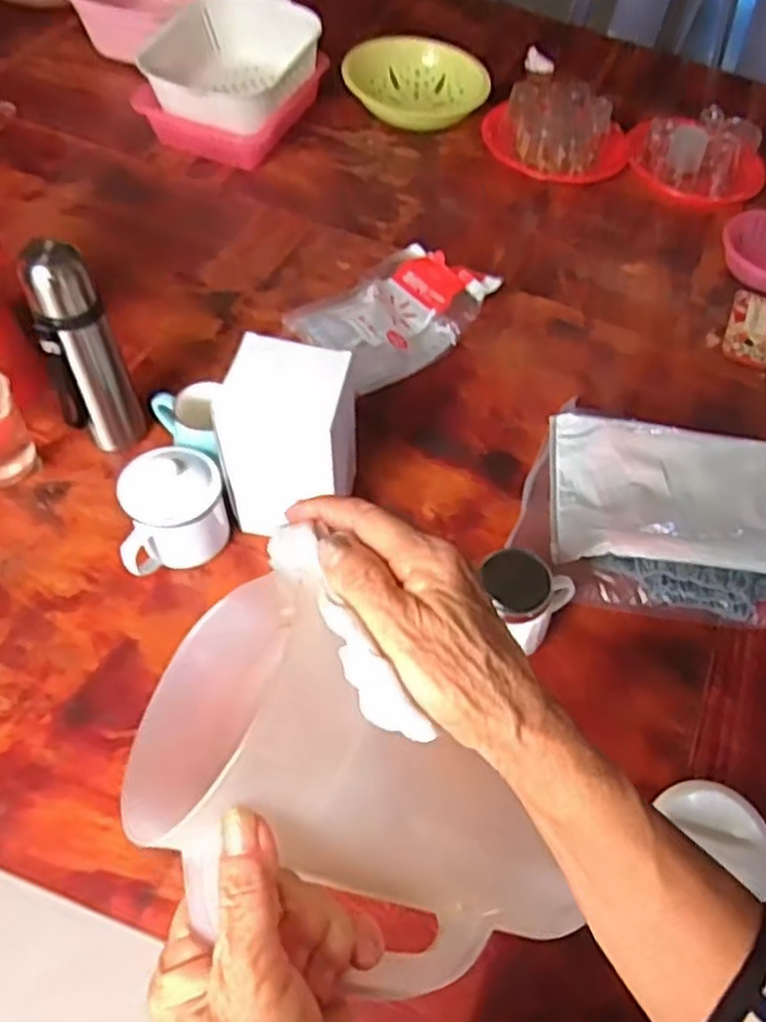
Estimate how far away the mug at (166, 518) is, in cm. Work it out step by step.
Edge pixels: (173, 445), (173, 569)
Actual span: about 12.6 cm
Span in pixels = 569 - 445 = 124 px
Focal length: about 790 px
Depth = focal length * actual span / span in pixels = 790 * 12.6 / 124 = 80.3 cm
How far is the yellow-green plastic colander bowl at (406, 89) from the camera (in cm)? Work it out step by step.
Edge pixels: (343, 81), (491, 81)
Actual span: about 26.4 cm
Span in pixels = 491 - 343 = 148 px
Depth = focal length * actual span / span in pixels = 790 * 26.4 / 148 = 140.9 cm
